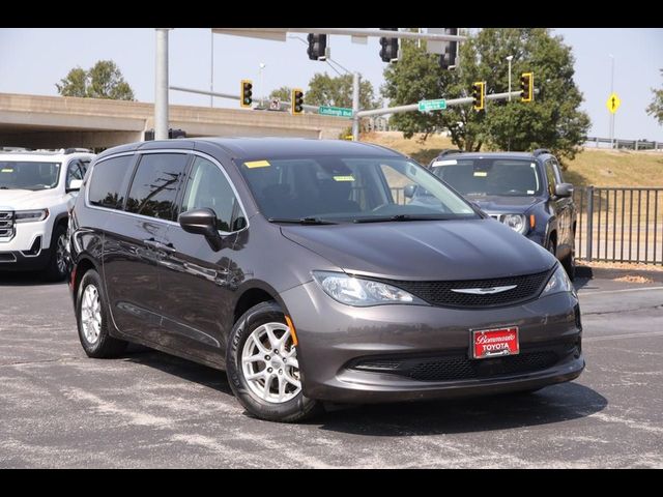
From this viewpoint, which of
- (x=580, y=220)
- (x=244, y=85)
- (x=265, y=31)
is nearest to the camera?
(x=580, y=220)

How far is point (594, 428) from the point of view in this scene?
662 cm

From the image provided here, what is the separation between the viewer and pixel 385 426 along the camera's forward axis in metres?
6.72

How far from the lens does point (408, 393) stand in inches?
249

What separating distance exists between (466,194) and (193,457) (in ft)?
30.6

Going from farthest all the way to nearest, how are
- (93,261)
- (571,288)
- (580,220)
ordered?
1. (580,220)
2. (93,261)
3. (571,288)

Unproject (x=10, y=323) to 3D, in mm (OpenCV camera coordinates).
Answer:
(-3338, 782, 11828)

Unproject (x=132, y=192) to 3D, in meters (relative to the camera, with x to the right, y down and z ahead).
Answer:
(-1.57, -0.44, 8.93)

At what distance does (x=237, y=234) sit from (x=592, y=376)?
2973 millimetres

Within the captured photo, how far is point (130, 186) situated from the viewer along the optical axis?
29.5 feet

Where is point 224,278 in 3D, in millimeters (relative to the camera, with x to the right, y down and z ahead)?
(-682, 188, 7230)

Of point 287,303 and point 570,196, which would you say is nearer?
point 287,303

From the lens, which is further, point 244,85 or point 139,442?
point 244,85

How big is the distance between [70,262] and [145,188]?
149 cm

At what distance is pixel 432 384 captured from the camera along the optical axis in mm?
6340

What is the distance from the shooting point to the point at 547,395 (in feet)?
25.2

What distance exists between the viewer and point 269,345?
6.91 m

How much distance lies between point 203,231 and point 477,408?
6.86ft

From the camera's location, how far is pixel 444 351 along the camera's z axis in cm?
631

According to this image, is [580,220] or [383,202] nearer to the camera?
[383,202]

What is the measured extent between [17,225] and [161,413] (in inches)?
384

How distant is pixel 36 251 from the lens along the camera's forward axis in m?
16.2

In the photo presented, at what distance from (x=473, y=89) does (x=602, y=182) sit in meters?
30.4
